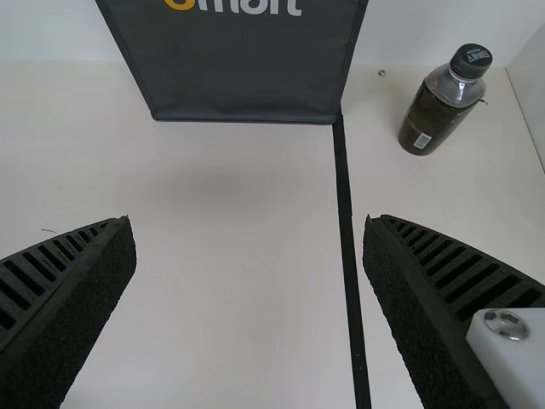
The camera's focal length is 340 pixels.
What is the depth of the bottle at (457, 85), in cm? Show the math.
True span ≈ 16.7 cm
Edge pixels: (400, 144), (490, 52)
Span in pixels = sqrt((490 - 400)^2 + (144 - 52)^2) = 129 px
Distance from the camera = focal length * true span / span in pixels = 340 * 16.7 / 129 = 44.0 cm
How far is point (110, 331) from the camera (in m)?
0.40
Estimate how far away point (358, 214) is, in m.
0.47
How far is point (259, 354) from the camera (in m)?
0.39
